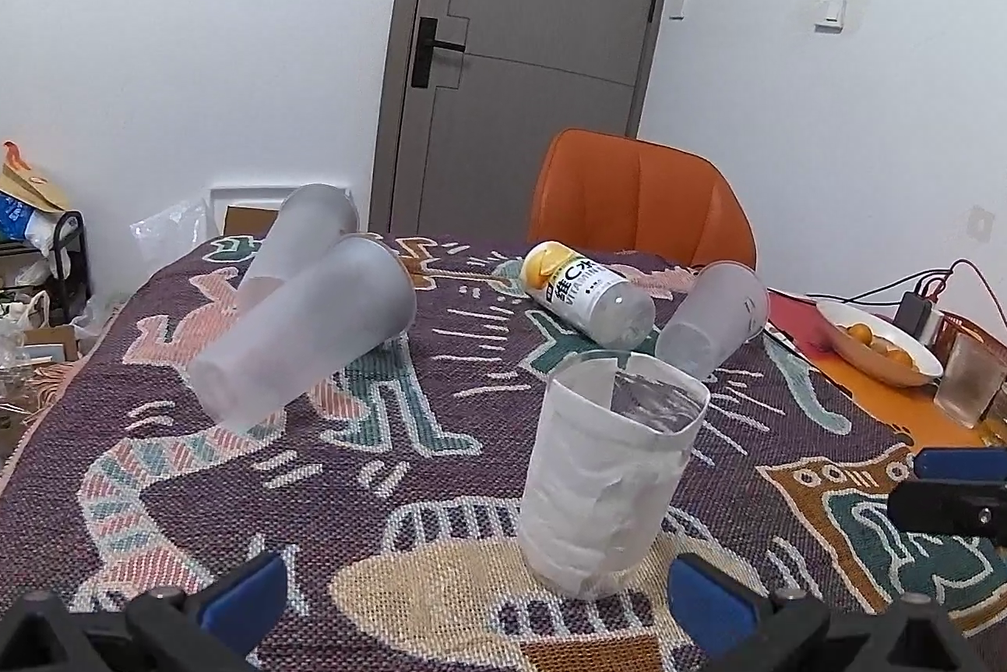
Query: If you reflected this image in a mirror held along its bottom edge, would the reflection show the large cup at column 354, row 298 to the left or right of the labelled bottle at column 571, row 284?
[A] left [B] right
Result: [A]
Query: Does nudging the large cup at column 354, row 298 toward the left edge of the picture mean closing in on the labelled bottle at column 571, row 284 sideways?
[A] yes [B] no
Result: [B]
